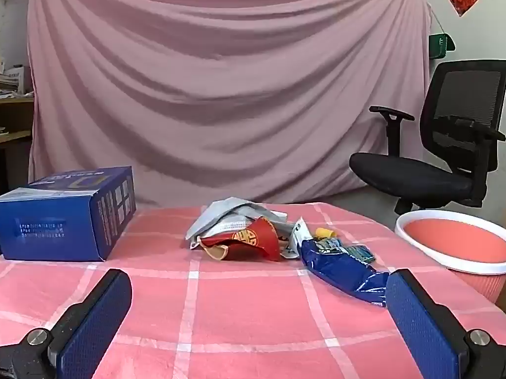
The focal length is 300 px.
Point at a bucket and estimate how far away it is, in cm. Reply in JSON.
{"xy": [482, 252], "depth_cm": 50.9}
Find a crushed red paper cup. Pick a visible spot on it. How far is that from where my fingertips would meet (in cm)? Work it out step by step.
Where the fingertips would meet: pixel (254, 265), depth ≈ 13.1 cm
Crushed red paper cup: pixel (257, 241), depth ≈ 30.6 cm
Forward = object depth - fingertip depth = 30.6 - 13.1 = 17.5 cm
Right of the fingertips ≈ 0.3 cm
Down from the fingertips ≈ 2.2 cm
Straight-line distance = √(forward² + right² + down²) = √(17.5² + 0.3² + 2.2²) = 17.6 cm
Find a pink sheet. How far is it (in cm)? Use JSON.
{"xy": [235, 374], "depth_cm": 16.6}
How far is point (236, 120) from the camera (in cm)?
119.6
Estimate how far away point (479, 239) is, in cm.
52.5
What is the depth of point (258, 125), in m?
1.22
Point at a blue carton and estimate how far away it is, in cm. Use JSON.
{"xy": [71, 214], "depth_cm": 26.8}
